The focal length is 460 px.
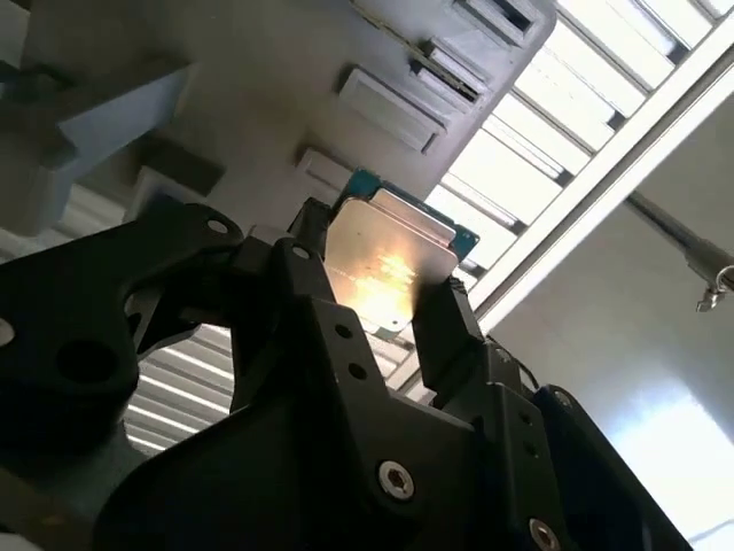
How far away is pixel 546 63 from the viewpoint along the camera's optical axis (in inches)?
9.31

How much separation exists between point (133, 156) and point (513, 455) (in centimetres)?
25.7

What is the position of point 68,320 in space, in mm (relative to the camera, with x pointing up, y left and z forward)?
(-7, 43, 65)

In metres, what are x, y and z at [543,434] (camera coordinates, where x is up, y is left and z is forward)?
(-0.032, -0.035, 0.089)

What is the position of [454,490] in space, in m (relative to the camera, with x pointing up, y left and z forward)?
(-0.035, -0.014, 0.074)

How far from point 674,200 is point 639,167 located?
1.110 m

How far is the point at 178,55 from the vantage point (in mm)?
227

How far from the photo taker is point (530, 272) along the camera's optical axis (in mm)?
306

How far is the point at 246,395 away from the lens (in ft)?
0.305

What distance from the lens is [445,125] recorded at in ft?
0.802

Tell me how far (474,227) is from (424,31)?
119 millimetres

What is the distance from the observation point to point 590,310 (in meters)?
1.312

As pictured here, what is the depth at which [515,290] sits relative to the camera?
0.314 m

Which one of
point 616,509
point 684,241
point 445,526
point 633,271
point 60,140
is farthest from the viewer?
point 633,271

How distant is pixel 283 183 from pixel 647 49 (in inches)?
8.13

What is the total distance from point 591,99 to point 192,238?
0.777ft

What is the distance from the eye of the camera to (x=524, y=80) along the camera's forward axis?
241mm

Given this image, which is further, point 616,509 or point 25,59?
point 25,59

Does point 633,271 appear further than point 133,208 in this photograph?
Yes

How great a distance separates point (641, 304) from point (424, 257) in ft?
4.592

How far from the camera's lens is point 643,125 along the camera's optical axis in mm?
254

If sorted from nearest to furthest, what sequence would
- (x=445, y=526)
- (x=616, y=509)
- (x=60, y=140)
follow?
1. (x=445, y=526)
2. (x=616, y=509)
3. (x=60, y=140)
